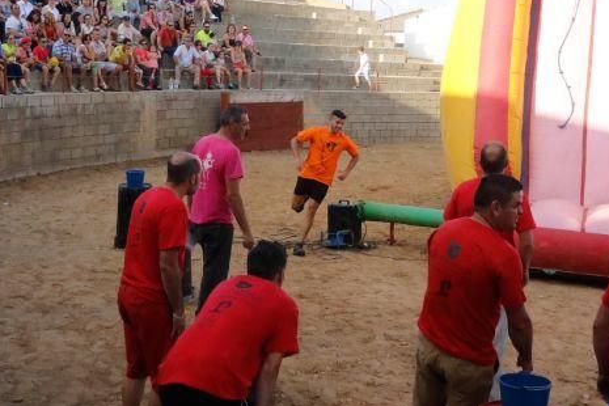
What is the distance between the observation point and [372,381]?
6.33 m

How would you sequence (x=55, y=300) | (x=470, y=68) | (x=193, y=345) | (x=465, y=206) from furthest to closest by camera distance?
(x=470, y=68), (x=55, y=300), (x=465, y=206), (x=193, y=345)

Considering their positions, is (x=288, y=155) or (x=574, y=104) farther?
(x=288, y=155)

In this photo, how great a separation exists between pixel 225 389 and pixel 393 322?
13.8ft

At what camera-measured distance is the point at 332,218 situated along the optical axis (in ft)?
34.7

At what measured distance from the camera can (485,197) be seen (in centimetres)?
408

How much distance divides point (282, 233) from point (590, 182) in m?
3.70

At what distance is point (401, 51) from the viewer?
27633mm

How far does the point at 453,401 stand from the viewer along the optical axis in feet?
13.7

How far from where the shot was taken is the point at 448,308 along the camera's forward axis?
13.6ft

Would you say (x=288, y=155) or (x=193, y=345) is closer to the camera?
(x=193, y=345)

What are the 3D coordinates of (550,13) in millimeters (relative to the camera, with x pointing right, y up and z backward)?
(2485, 1910, -9450)

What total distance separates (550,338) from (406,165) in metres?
11.2

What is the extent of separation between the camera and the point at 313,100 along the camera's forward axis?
2225cm

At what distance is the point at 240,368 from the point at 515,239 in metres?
2.25

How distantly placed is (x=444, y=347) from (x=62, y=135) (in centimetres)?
1237

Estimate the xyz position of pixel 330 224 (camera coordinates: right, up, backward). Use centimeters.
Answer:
(29, -24, -1059)

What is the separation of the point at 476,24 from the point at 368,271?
107 inches

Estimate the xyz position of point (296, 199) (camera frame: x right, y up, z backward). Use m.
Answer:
(-0.09, 0.04, -10.36)

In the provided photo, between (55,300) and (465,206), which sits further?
(55,300)

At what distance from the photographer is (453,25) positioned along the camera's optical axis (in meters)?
10.1

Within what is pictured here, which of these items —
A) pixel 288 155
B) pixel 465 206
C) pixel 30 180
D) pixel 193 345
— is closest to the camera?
pixel 193 345

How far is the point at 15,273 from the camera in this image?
8.84 meters
